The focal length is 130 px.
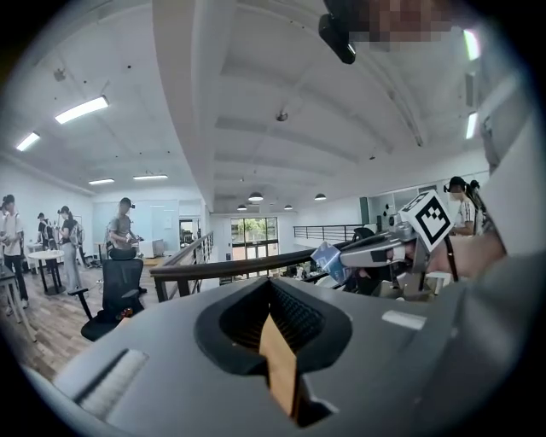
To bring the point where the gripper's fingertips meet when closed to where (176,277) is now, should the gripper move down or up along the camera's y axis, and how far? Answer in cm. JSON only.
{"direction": "down", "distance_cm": 28.3}

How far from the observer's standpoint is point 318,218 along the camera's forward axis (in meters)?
7.558

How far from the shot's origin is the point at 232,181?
6.144 metres

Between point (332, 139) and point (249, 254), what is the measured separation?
6937 mm

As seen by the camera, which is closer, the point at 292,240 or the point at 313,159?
the point at 313,159

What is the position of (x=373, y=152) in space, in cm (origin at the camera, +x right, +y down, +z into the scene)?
(403.4, -258.7, 400.4)

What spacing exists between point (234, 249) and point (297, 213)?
4.715 meters

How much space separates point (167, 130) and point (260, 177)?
4.264m

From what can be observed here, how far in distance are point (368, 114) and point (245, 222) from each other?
7253 mm

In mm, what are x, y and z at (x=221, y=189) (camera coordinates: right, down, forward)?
(-2839, -1601, 6900)

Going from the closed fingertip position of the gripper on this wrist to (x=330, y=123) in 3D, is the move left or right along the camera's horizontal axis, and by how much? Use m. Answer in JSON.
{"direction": "right", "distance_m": 1.568}

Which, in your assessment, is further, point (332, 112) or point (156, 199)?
point (156, 199)

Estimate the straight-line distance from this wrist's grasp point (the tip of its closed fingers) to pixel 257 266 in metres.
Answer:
0.716

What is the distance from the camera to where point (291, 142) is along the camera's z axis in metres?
3.682

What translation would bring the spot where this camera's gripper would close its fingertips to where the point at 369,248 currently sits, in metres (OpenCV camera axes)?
(0.142, -0.005, 0.056)

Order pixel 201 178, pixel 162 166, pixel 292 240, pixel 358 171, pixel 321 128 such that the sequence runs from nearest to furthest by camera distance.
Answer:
pixel 201 178 → pixel 321 128 → pixel 162 166 → pixel 358 171 → pixel 292 240

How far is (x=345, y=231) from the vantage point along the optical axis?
6.130 m

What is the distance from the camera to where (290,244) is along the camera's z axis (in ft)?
26.362

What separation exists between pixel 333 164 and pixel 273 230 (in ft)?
16.424

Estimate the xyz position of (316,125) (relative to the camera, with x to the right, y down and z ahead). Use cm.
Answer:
(122.0, -249.4, 292.7)

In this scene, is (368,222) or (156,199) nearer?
(156,199)

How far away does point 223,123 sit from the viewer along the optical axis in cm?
268.9

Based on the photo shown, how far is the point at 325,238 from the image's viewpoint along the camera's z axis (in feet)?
23.064

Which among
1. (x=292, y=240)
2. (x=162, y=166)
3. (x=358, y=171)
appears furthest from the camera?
(x=292, y=240)

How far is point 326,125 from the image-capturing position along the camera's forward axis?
2930mm

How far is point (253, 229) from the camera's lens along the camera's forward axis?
7663 mm

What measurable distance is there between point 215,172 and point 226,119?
2.978 meters
